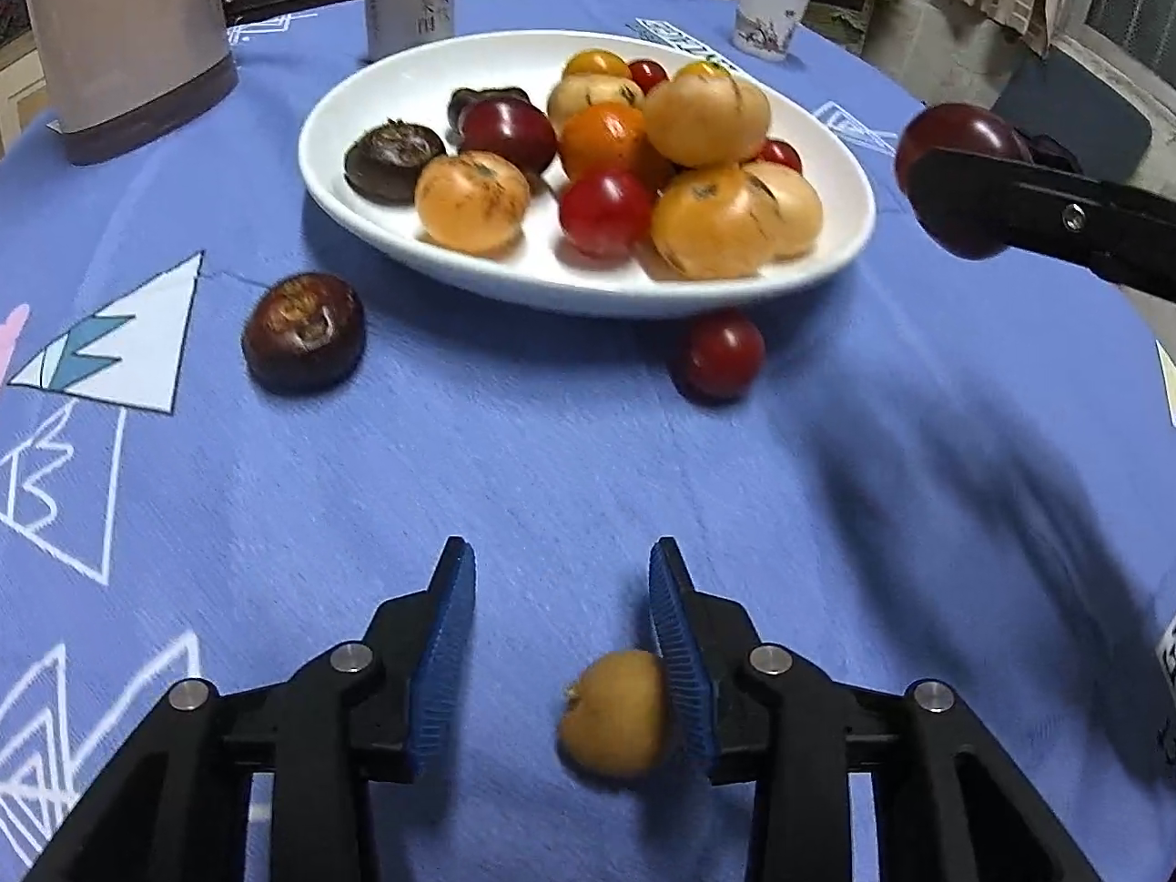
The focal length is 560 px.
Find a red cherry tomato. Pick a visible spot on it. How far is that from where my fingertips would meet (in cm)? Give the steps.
Where the fingertips would meet: pixel (562, 557), depth: about 13.1 cm
Red cherry tomato: pixel (721, 354), depth: about 16.2 cm
Forward = object depth - fingertip depth = 16.2 - 13.1 = 3.1 cm
Right of the fingertips: about 4.8 cm
Down from the fingertips: about -5.2 cm
Total distance = sqrt(forward^2 + right^2 + down^2) = sqrt(3.1^2 + 4.8^2 + (-5.2)^2) = 7.7 cm
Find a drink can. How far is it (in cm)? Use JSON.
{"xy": [409, 6], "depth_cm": 29.3}
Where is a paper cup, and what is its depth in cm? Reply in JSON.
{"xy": [773, 13], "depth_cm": 37.9}
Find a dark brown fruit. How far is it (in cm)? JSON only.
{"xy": [304, 334], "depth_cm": 15.5}
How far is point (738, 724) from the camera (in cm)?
6.6
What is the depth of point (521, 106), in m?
0.198
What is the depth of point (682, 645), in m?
0.086
